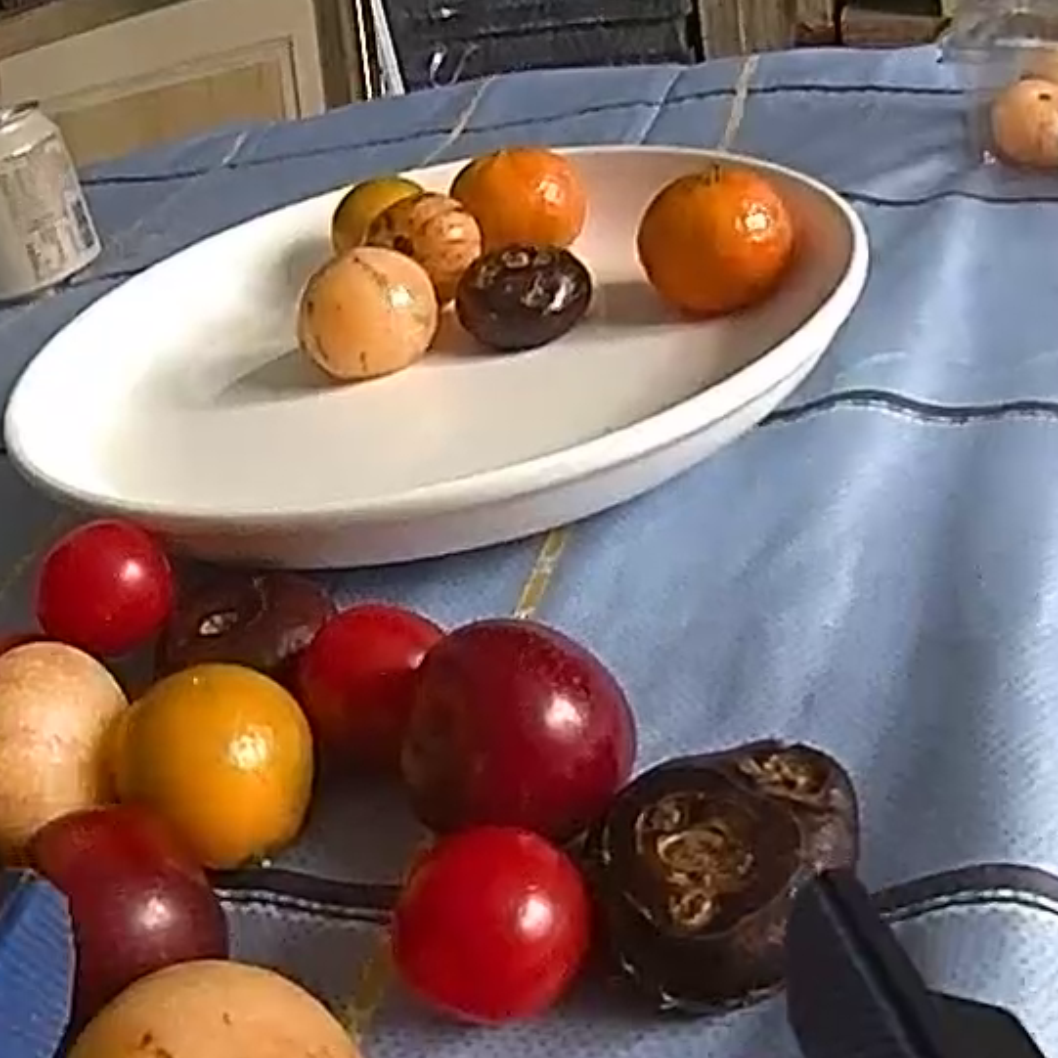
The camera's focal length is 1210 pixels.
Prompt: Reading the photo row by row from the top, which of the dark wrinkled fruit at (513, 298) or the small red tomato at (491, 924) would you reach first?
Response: The dark wrinkled fruit

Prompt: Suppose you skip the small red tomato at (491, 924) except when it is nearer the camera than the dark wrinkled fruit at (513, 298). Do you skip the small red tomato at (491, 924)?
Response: No

